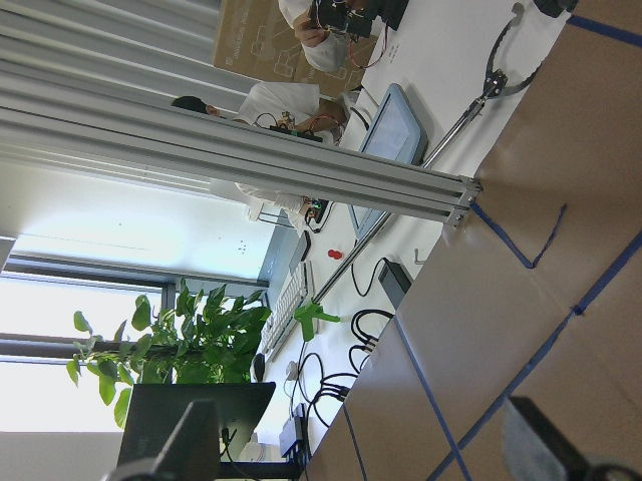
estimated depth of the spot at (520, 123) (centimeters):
57
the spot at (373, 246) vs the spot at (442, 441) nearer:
spot at (442, 441)
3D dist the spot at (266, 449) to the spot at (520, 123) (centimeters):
126
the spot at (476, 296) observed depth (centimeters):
60
